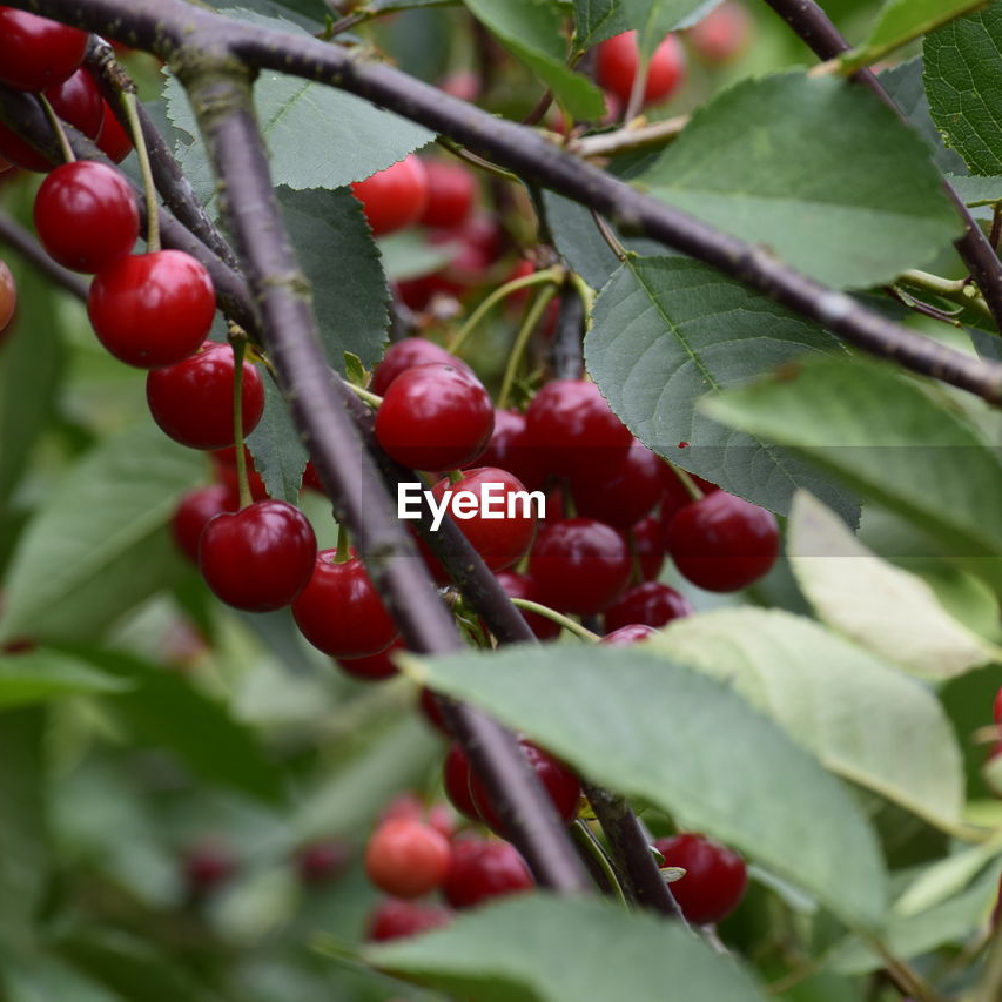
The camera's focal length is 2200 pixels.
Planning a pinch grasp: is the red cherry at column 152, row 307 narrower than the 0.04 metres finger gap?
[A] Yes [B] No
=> A
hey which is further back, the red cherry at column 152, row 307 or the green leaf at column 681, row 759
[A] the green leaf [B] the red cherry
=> B
